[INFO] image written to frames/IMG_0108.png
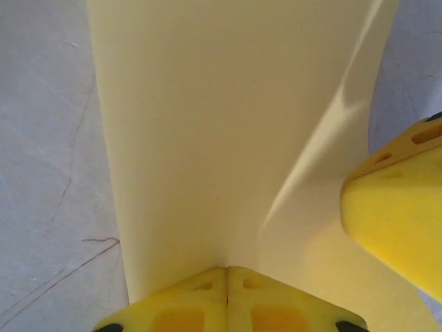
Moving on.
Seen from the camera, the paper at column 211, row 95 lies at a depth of 8 cm.
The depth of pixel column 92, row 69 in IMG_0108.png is 7 cm.
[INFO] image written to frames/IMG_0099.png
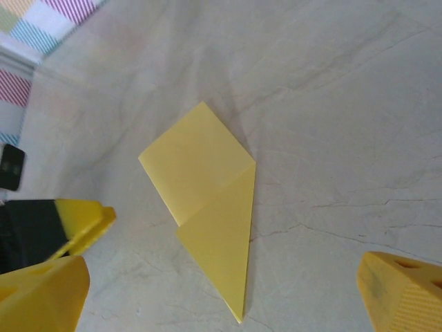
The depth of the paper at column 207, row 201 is 25 cm.
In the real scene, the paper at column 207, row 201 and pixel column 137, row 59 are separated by 28 cm, point to point.
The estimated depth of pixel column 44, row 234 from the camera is 20 cm.
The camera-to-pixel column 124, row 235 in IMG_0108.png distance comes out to 8 cm.
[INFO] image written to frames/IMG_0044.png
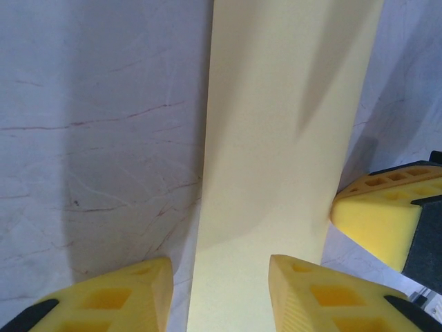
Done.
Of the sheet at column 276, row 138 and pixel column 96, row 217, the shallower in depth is pixel column 96, row 217.
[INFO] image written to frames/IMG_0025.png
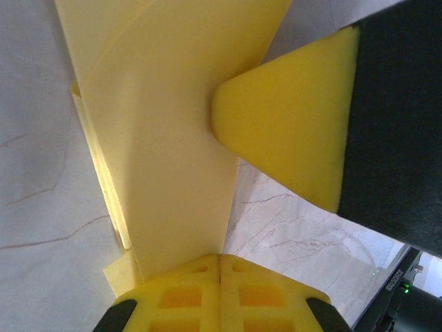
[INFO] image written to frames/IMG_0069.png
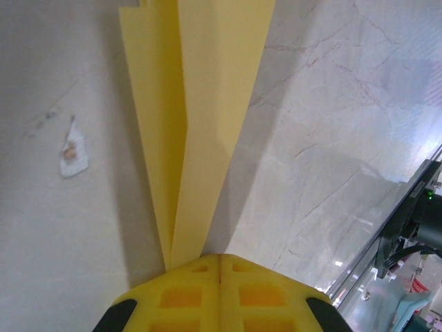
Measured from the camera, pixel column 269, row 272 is 8 cm away.
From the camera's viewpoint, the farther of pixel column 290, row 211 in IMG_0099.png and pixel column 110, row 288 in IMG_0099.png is pixel column 110, row 288 in IMG_0099.png.
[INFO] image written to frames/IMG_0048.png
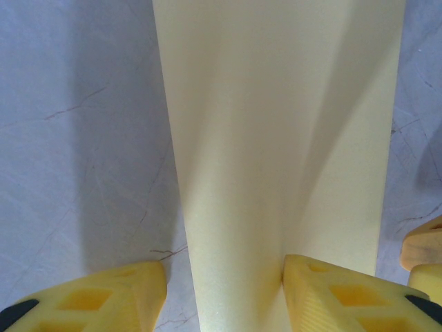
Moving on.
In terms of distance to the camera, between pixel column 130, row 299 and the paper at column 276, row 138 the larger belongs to the paper at column 276, row 138.
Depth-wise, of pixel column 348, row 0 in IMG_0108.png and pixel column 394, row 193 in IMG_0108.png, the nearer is pixel column 394, row 193 in IMG_0108.png.
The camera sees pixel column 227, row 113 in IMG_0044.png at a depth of 9 cm.
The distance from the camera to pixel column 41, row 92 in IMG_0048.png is 7 cm.
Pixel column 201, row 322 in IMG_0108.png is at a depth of 7 cm.
